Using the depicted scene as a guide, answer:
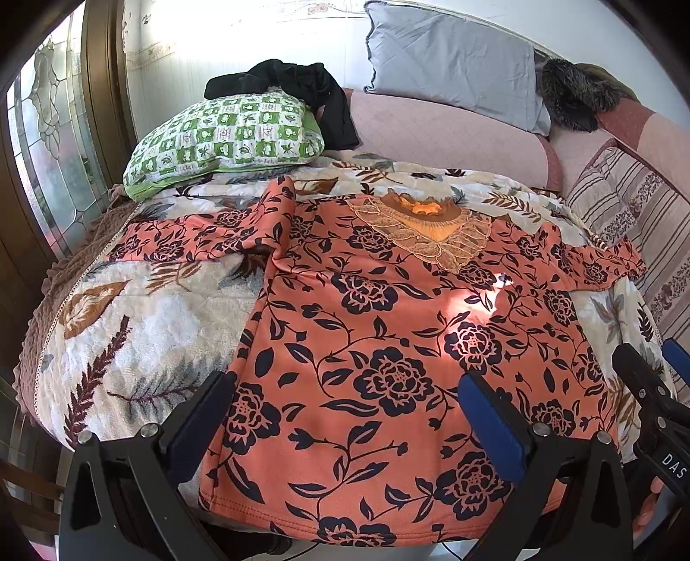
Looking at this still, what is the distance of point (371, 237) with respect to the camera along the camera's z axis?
1.324ft

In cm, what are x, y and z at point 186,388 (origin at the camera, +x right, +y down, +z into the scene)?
(-15.9, 9.2, 22.2)

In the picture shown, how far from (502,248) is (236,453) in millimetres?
498

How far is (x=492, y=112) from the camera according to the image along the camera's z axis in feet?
1.868

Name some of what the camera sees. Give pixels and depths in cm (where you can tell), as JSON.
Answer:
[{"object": "green checked pillow", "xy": [224, 138], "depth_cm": 45.1}, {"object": "floral blanket", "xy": [142, 328], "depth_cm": 26.4}, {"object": "glass door", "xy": [48, 151]}, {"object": "grey pillow", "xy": [449, 65]}]

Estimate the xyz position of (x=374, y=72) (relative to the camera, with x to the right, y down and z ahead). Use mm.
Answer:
(90, -673, 576)

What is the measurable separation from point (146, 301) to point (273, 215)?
216mm

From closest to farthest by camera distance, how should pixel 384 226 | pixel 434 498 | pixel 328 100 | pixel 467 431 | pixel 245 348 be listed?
pixel 434 498, pixel 467 431, pixel 245 348, pixel 384 226, pixel 328 100

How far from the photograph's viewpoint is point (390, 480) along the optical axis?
0.182 m

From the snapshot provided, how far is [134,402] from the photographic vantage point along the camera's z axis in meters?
0.203

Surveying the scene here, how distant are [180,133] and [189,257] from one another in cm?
34.1

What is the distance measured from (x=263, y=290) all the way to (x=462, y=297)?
9.67 inches

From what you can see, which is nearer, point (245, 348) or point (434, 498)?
point (434, 498)

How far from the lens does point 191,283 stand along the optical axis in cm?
31.1

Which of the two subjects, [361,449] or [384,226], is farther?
[384,226]

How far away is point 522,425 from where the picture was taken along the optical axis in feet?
0.216

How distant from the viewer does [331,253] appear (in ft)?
1.219

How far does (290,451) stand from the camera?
0.195 meters
